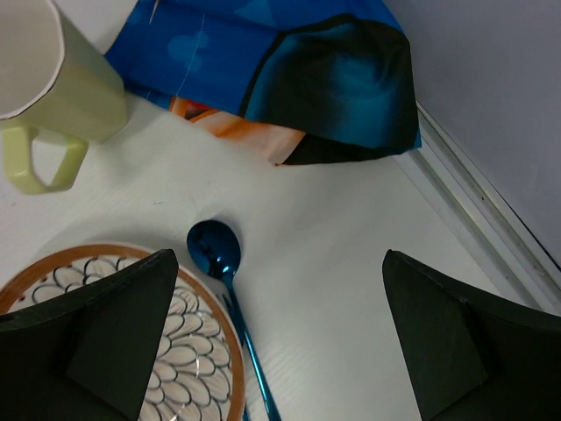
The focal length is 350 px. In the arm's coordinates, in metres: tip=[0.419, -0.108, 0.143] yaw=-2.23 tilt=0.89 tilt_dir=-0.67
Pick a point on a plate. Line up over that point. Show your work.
Plate: pixel (191, 355)
Where the gripper would land: (277, 241)
Gap right in the image ≈ -0.071 m
Gap up in the image ≈ -0.094 m
Image right, in the arm's axes = (cos(yaw), sin(yaw)) = (cos(-2.23), sin(-2.23)) = (-0.612, -0.790)
Image up, in the arm's axes = (-sin(yaw), cos(yaw)) = (0.790, -0.612)
Move = gap right × image right + gap up × image up = -0.071 × (-0.612, -0.790) + (-0.094) × (0.790, -0.612) = (-0.031, 0.114) m
New position = tip + move = (0.419, -0.108) + (-0.031, 0.114) = (0.388, 0.006) m
Distance to move = √((-0.031)² + 0.114²) = 0.118 m
Lined up before the move (within 0.02 m)? 0.118 ≥ 0.02, so no
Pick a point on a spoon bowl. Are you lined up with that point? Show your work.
Spoon bowl: pixel (215, 246)
Where the gripper would land: (277, 241)
Gap right in the image ≈ -0.049 m
Gap up in the image ≈ -0.002 m
Image right, in the arm's axes = (cos(yaw), sin(yaw)) = (cos(-2.23), sin(-2.23)) = (-0.612, -0.790)
Image up, in the arm's axes = (-sin(yaw), cos(yaw)) = (0.790, -0.612)
Move = gap right × image right + gap up × image up = -0.049 × (-0.612, -0.790) + (-0.002) × (0.790, -0.612) = (0.028, 0.040) m
New position = tip + move = (0.419, -0.108) + (0.028, 0.040) = (0.447, -0.068) m
Distance to move = √(0.028² + 0.040²) = 0.049 m
Lined up (within 0.02 m)? 0.049 ≥ 0.02, so no
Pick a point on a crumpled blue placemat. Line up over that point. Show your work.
Crumpled blue placemat: pixel (289, 70)
Where the gripper would land: (277, 241)
Gap right in the image ≈ 0.009 m
Gap up in the image ≈ 0.130 m
Image right, in the arm's axes = (cos(yaw), sin(yaw)) = (cos(-2.23), sin(-2.23)) = (-0.612, -0.790)
Image up, in the arm's axes = (-sin(yaw), cos(yaw)) = (0.790, -0.612)
Move = gap right × image right + gap up × image up = 0.009 × (-0.612, -0.790) + 0.130 × (0.790, -0.612) = (0.097, -0.087) m
New position = tip + move = (0.419, -0.108) + (0.097, -0.087) = (0.516, -0.195) m
Distance to move = √(0.097² + (-0.087)²) = 0.130 m
Lined up before the move (within 0.02 m)? 0.130 ≥ 0.02, so no
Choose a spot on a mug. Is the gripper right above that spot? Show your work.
Mug: pixel (53, 78)
Where the gripper would land: (277, 241)
Gap right in the image ≈ -0.119 m
Gap up in the image ≈ 0.092 m
Image right, in the arm's axes = (cos(yaw), sin(yaw)) = (cos(-2.23), sin(-2.23)) = (-0.612, -0.790)
Image up, in the arm's axes = (-sin(yaw), cos(yaw)) = (0.790, -0.612)
Move = gap right × image right + gap up × image up = -0.119 × (-0.612, -0.790) + 0.092 × (0.790, -0.612) = (0.146, 0.038) m
New position = tip + move = (0.419, -0.108) + (0.146, 0.038) = (0.565, -0.070) m
Distance to move = √(0.146² + 0.038²) = 0.151 m
Lined up (within 0.02 m)? 0.151 ≥ 0.02, so no
